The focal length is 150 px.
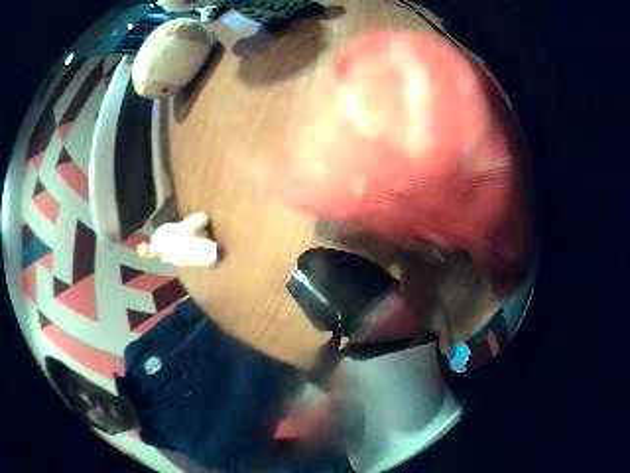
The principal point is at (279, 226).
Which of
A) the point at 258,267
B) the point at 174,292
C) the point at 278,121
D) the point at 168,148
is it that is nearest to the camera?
the point at 278,121

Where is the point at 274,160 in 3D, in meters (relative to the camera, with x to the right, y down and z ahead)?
(-0.004, -0.050, 0.111)

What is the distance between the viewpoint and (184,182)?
0.629 ft

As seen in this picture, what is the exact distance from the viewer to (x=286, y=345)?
0.492 feet

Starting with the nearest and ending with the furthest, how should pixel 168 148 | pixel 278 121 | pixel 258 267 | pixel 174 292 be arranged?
pixel 278 121
pixel 258 267
pixel 168 148
pixel 174 292

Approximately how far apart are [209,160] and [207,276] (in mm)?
160

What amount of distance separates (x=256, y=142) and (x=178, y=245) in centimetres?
13.1

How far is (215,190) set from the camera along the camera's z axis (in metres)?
0.155

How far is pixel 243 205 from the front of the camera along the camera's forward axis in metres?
0.137

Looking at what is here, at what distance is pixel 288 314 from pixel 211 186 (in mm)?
156

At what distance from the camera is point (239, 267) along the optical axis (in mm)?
159

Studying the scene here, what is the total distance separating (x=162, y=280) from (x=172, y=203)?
1.641 m

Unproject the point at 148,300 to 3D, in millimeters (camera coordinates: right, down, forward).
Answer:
(-1229, 699, 1054)

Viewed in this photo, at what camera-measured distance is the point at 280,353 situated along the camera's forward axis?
0.160 metres

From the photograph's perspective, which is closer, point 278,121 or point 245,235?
point 278,121

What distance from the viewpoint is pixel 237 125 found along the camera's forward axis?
123mm

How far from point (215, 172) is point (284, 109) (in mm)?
94

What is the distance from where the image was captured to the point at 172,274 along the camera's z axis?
1.449 metres

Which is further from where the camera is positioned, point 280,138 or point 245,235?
point 245,235

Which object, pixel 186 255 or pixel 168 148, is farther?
pixel 168 148

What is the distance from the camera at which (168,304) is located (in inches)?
44.32

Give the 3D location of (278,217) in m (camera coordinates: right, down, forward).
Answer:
(-0.001, -0.007, 0.120)

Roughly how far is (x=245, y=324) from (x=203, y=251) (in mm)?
118
